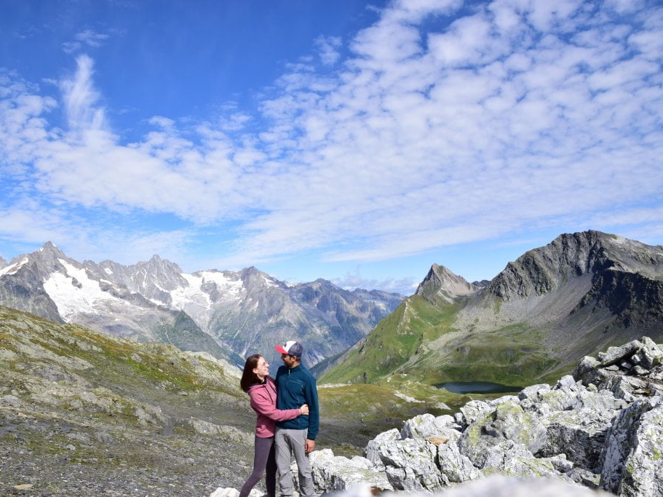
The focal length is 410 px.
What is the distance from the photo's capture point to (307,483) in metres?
14.1

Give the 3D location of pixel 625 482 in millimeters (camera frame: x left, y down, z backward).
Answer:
(-9737, 7761, -14026)

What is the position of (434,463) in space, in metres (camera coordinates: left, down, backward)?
(-4.13, 8.70, -16.85)

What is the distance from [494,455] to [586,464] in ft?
16.3

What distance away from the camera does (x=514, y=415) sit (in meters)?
27.7

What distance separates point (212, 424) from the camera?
53395mm

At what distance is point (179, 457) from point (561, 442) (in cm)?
2755

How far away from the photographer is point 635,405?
58.0 feet

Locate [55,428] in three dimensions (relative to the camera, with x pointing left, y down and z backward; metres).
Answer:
(21.22, 13.87, -30.95)

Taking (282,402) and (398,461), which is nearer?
(282,402)

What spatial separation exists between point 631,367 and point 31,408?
5707 cm

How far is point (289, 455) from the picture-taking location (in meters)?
13.8

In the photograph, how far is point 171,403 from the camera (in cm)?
7089

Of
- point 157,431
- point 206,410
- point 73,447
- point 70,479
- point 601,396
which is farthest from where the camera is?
point 206,410

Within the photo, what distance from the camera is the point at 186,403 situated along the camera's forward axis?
247ft

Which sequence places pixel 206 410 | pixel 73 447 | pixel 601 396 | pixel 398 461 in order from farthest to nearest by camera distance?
1. pixel 206 410
2. pixel 601 396
3. pixel 73 447
4. pixel 398 461

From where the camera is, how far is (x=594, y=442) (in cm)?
2102

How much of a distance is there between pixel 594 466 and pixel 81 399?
49.0m

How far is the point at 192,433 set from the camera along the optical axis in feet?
162

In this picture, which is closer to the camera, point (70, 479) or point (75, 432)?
point (70, 479)

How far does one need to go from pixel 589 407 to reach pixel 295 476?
892 inches

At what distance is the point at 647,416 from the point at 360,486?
17.8 meters

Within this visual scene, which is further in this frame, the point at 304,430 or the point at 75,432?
the point at 75,432
